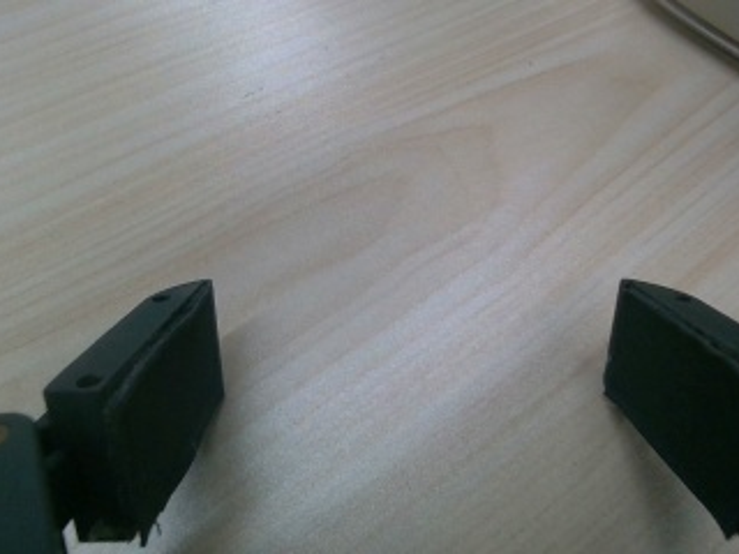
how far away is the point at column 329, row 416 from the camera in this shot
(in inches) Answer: 4.1 inches
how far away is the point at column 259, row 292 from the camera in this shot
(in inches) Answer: 4.6 inches
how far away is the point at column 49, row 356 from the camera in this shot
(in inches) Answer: 4.3 inches
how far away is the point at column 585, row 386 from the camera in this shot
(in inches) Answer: 4.2 inches
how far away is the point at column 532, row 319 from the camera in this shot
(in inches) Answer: 4.5 inches
